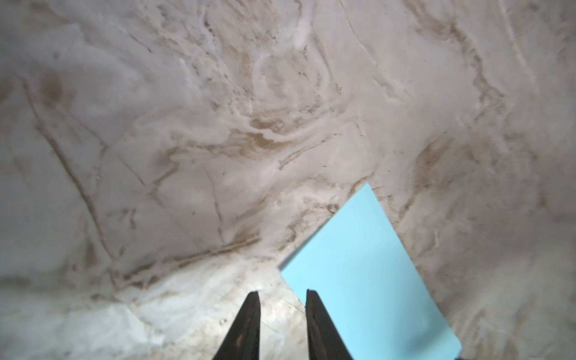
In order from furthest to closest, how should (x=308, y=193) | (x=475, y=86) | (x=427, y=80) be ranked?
(x=475, y=86) > (x=427, y=80) > (x=308, y=193)

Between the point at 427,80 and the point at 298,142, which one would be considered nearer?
the point at 298,142

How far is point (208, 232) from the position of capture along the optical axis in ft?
0.415

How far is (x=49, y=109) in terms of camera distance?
3.90 inches

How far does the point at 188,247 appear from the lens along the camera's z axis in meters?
0.123

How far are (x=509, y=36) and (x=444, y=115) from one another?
0.471 ft

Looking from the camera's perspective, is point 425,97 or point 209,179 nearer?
point 209,179

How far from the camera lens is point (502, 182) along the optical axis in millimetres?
238

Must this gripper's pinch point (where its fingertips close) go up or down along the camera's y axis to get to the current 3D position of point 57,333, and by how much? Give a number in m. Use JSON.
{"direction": "down", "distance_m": 0.017}

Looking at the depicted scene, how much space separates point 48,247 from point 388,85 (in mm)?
246

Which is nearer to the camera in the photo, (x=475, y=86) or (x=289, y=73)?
(x=289, y=73)

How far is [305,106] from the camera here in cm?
14.7

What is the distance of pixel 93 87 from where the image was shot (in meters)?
0.105

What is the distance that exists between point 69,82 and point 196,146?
6.4 cm

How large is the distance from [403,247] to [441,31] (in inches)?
7.73

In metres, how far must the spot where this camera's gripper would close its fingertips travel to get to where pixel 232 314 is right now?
0.057

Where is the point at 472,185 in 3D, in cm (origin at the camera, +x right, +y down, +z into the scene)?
(20.3, -0.4, 21.8)

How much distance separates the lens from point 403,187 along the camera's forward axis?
0.183 meters

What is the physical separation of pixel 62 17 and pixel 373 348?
0.952 ft

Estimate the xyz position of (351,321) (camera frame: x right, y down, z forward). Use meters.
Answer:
(0.056, 0.102, 0.167)

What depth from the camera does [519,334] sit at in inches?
10.37

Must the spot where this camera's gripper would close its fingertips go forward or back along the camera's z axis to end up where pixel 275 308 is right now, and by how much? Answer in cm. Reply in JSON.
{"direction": "forward", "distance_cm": 4.9}

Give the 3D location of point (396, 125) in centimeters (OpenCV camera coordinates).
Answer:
(9.9, -5.2, 17.8)

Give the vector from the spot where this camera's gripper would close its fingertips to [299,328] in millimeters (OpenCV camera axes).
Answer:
(13, 45, 56)

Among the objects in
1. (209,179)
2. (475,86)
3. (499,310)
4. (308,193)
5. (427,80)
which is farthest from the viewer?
(499,310)

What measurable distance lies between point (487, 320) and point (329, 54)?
1.068 feet

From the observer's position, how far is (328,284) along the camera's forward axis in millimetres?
158
